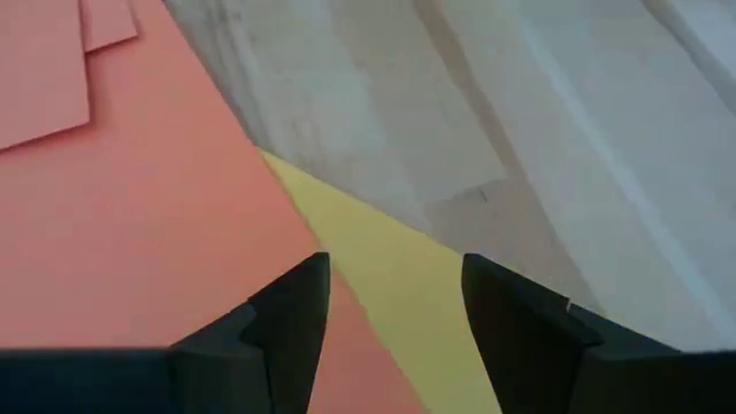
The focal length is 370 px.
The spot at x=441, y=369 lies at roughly 14.1 centimeters from the camera.
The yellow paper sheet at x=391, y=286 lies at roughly 15.1 centimeters from the camera.
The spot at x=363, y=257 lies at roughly 15.5 centimeters from the camera.
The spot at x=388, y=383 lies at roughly 14.0 centimeters from the camera.
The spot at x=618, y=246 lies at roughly 15.7 centimeters from the camera.
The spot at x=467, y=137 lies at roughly 17.3 centimeters from the camera.
